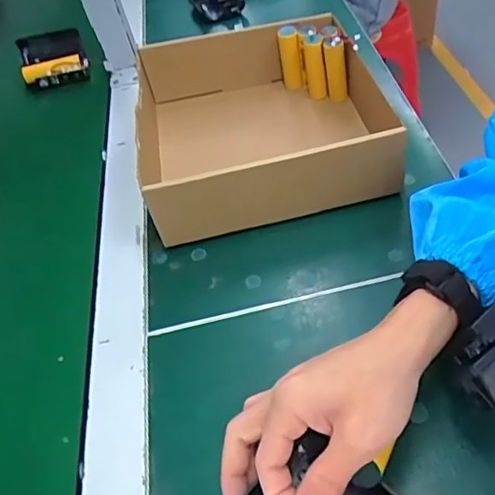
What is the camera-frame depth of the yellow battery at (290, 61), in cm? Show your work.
Edge pixels: (285, 25), (294, 89)
Actual size parallel to the image plane: about 7.5 cm
Size in pixels = sqrt((294 - 285)^2 + (89 - 25)^2) = 65 px
Focal length: about 520 px
Depth = focal length * actual size / size in pixels = 520 * 7.5 / 65 = 60.0 cm
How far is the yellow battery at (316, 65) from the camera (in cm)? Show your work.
Edge pixels: (310, 30), (318, 100)
Actual size parallel to the image plane: about 7.9 cm
Size in pixels = sqrt((318 - 310)^2 + (100 - 30)^2) = 70 px
Depth = focal length * actual size / size in pixels = 520 * 7.9 / 70 = 58.7 cm
